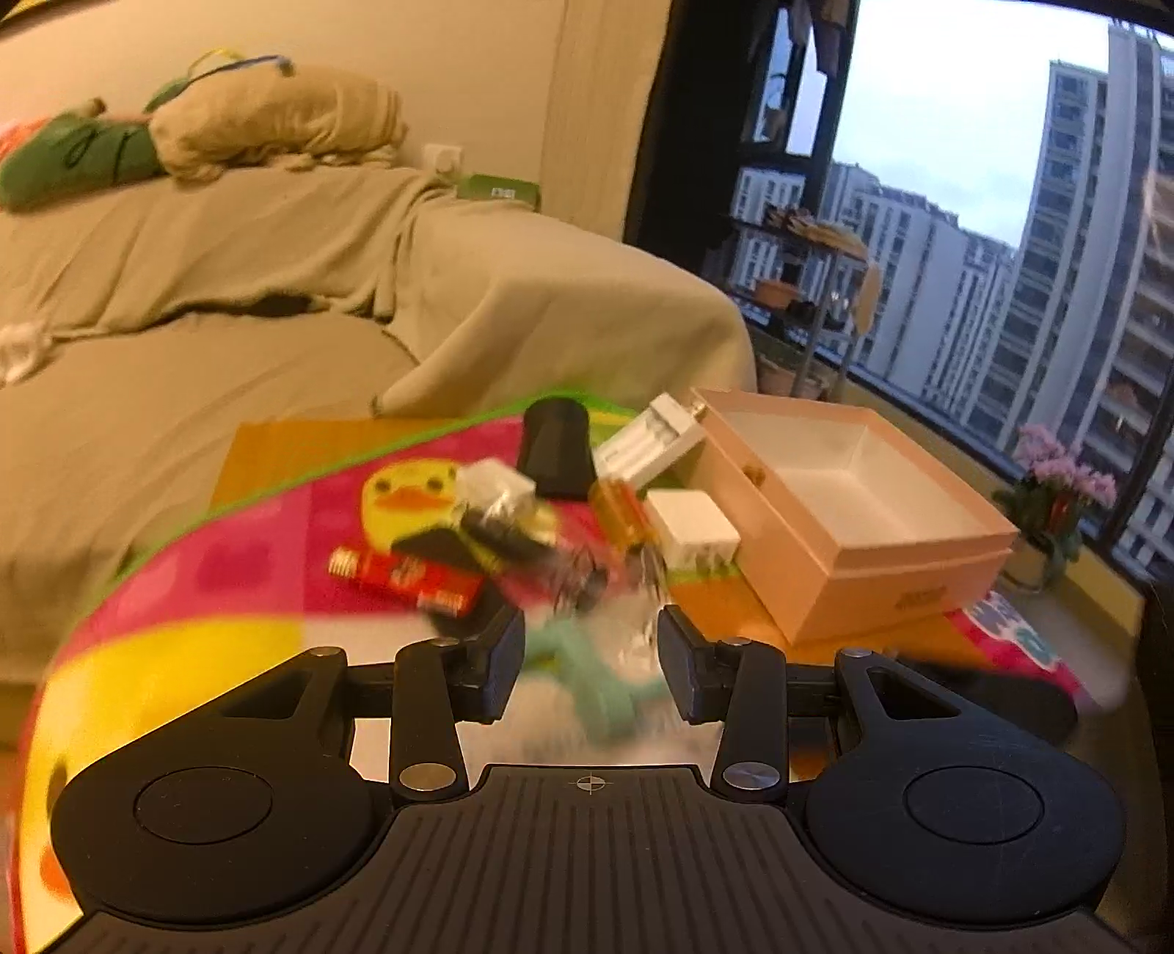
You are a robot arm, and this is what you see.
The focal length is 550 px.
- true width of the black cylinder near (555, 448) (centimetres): 5
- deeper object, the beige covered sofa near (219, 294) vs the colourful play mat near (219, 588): beige covered sofa
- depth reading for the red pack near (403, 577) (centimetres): 25
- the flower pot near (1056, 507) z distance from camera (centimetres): 120
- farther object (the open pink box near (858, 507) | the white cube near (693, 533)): open pink box
